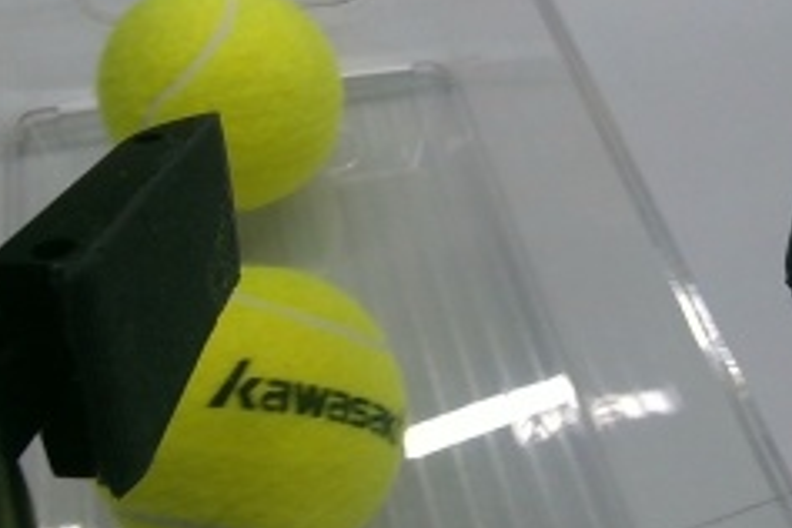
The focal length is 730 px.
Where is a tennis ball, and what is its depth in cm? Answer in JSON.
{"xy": [215, 48], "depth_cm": 18.0}
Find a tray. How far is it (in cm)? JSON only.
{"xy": [476, 215], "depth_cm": 24.1}
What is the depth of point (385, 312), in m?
0.217
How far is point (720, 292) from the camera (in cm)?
24.0
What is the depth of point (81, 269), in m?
0.068
